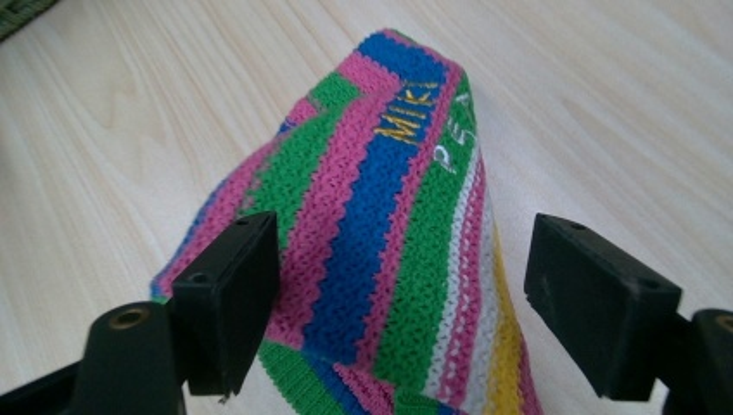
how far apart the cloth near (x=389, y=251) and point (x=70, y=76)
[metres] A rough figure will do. approximately 0.24 m
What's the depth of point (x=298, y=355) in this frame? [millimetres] approximately 159 mm
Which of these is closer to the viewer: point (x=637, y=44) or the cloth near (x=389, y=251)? the cloth near (x=389, y=251)
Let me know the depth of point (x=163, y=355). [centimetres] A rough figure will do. approximately 5 cm
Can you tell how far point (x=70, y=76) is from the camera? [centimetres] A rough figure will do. approximately 22 cm
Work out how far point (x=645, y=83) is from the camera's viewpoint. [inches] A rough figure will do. approximately 6 in
